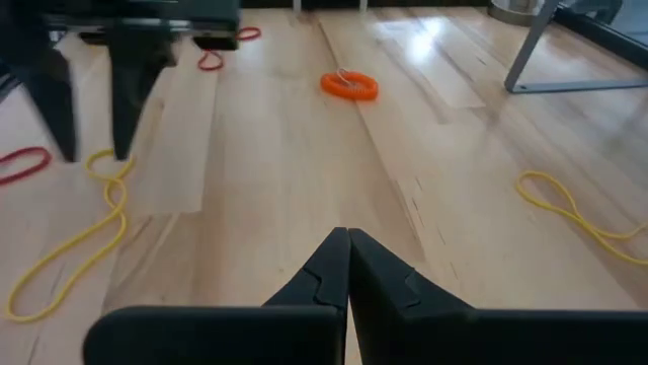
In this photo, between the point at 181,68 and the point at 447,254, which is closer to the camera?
the point at 447,254

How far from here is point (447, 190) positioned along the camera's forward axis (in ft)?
0.81

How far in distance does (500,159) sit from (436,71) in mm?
159

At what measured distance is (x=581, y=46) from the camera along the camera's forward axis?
0.46 m

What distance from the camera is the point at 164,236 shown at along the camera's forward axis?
20.7 centimetres

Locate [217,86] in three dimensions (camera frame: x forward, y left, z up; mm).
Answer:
(340, 108, 102)

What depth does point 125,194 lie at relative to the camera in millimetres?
231

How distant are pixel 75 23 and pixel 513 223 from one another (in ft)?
0.99

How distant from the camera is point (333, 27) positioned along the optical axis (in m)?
0.47

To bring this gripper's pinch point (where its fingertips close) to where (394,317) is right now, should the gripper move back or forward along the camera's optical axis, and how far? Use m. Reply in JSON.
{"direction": "back", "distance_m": 0.050}

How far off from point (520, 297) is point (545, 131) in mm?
193

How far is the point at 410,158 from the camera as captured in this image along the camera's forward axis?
0.27 meters

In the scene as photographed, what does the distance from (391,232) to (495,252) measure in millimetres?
67

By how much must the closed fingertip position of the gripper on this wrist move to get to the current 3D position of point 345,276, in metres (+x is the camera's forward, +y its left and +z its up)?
(-0.038, 0.005, -0.001)

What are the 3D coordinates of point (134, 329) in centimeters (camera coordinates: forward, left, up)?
(3.7, 2.1, -1.6)

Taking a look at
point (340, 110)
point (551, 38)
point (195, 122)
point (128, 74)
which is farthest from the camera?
point (551, 38)

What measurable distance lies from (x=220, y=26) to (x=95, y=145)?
15.5 cm

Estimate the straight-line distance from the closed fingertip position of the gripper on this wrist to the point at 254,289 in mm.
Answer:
98

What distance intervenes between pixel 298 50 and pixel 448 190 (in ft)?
0.88

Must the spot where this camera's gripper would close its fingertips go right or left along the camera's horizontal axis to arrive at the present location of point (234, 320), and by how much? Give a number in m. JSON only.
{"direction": "left", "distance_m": 0.020}

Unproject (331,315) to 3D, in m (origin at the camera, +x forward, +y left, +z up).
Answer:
(0.036, -0.001, -0.014)

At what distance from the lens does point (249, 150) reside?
27.0 centimetres

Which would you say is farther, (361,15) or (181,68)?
(361,15)

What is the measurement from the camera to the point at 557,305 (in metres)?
0.18

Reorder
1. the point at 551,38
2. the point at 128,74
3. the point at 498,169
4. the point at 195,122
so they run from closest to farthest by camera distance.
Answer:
the point at 128,74, the point at 498,169, the point at 195,122, the point at 551,38

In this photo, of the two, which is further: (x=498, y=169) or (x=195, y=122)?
(x=195, y=122)

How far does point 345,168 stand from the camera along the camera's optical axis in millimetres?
258
